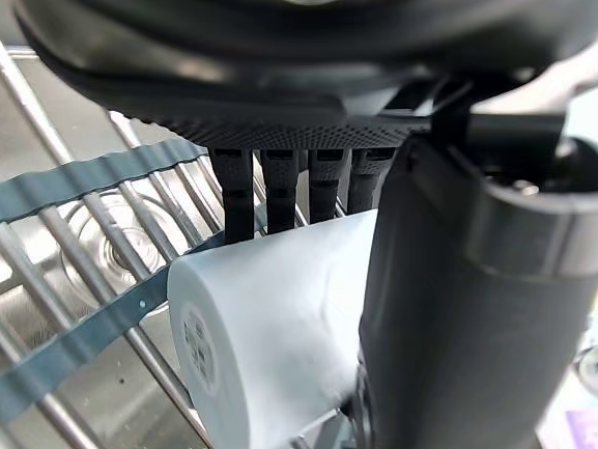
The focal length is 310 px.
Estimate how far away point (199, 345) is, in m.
0.089
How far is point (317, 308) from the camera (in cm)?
7.9
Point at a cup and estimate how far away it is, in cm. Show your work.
Pixel: (280, 329)
Endpoints: (265, 237), (310, 422)
Apparent size = sqrt((310 - 265)**2 + (422 - 237)**2) = 190 px
Real size ~ 5.0 cm
Distance = focal length * real size / apparent size = 310 * 5.0 / 190 = 8.2 cm
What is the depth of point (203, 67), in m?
0.047
